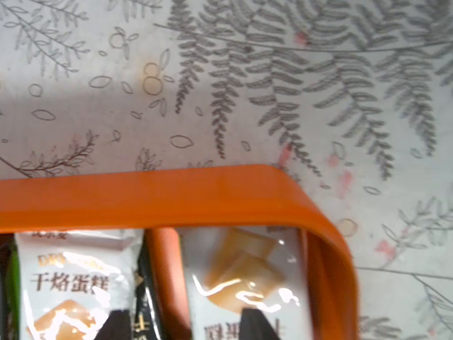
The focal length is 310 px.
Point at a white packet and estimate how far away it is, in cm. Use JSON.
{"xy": [77, 266], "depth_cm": 11.9}
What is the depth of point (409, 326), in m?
0.143
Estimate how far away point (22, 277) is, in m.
0.121
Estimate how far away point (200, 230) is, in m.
0.111
